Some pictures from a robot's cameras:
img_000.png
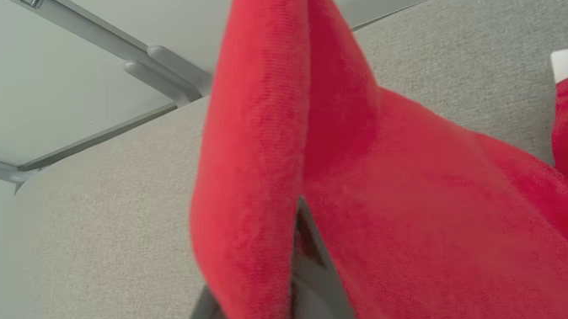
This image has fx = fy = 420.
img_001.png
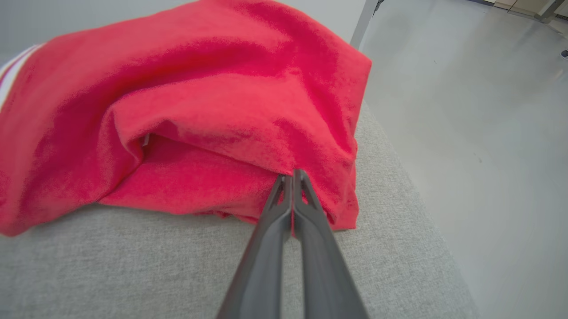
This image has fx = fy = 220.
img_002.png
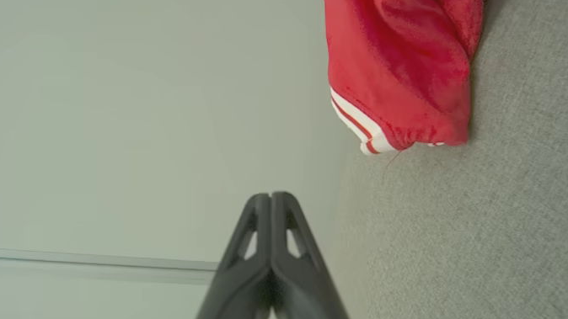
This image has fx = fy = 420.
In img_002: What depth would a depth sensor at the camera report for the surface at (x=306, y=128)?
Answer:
Somewhere near 20.2 inches.
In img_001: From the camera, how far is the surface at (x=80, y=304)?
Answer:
Its depth is about 3.7 inches.
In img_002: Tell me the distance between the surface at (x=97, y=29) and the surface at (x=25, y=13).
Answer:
Best guess: 2.9 inches.
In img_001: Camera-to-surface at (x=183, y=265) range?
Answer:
Roughly 4.3 inches.
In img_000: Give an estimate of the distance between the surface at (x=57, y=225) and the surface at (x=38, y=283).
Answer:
2.3 inches or so.
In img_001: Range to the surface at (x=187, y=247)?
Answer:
4.5 inches.
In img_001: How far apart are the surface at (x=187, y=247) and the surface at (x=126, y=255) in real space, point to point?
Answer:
I'd say 1.1 inches.
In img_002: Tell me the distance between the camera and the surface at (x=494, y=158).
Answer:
Around 7.9 inches.
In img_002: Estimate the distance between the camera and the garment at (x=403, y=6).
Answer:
Roughly 8.3 inches.
